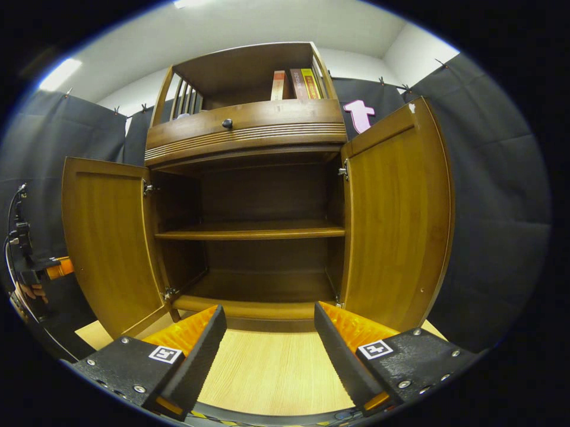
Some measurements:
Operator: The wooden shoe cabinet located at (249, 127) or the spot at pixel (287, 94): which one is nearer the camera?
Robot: Comparing the wooden shoe cabinet located at (249, 127) and the spot at pixel (287, 94), the smaller distance from the camera belongs to the wooden shoe cabinet located at (249, 127).
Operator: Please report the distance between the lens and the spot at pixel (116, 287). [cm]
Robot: Along the camera's viewing axis, the spot at pixel (116, 287) is 30.6 centimeters out.
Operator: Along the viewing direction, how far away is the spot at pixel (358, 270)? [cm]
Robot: The spot at pixel (358, 270) has a depth from the camera of 38.6 centimeters.
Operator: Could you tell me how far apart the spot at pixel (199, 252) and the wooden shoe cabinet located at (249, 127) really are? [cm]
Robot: The direct distance between the spot at pixel (199, 252) and the wooden shoe cabinet located at (249, 127) works out to 69.2 centimeters.
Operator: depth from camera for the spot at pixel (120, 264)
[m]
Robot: In camera coordinates, the spot at pixel (120, 264) has a depth of 0.344 meters.
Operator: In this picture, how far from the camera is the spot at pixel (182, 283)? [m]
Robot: The depth of the spot at pixel (182, 283) is 0.635 meters.
